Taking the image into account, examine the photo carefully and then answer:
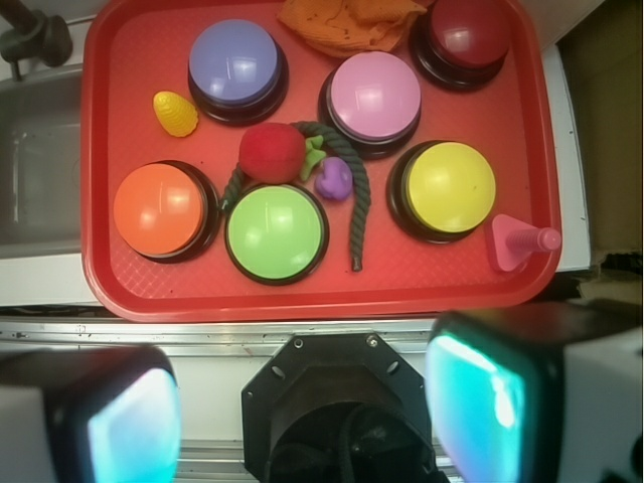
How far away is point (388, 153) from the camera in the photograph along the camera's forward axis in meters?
0.28

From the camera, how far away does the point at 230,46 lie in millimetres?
249

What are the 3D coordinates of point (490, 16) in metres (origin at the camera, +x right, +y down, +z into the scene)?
(0.154, -0.191, 0.256)

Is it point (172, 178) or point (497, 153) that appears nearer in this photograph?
point (172, 178)

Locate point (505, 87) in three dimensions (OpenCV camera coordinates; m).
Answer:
(0.186, -0.148, 0.295)

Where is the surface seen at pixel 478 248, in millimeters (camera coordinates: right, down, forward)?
(152, 1, 287)

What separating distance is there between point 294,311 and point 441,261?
0.439 feet

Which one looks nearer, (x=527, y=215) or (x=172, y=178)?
(x=172, y=178)

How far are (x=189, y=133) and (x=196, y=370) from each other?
20.3 centimetres

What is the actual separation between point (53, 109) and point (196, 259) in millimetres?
196

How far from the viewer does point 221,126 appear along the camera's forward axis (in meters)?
0.29

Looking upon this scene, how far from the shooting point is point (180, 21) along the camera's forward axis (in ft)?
0.95

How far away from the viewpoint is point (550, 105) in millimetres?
304

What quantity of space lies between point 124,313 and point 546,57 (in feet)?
1.52

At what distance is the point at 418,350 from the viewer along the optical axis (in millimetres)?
278

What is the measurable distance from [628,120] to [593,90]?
0.05 m

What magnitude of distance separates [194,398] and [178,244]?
5.24 inches

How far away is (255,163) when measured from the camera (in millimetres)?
238

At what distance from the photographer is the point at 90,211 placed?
10.53 inches

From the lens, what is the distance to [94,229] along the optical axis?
10.58 inches

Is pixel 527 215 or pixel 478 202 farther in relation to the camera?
pixel 527 215
